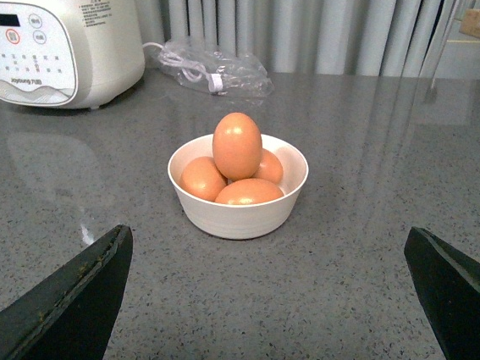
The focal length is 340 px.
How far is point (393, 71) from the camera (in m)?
0.681
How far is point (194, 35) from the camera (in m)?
0.676
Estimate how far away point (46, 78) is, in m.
0.445
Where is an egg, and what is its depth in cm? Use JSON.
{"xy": [236, 135], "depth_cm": 26.9}
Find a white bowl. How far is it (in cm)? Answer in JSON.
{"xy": [234, 222], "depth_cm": 25.2}
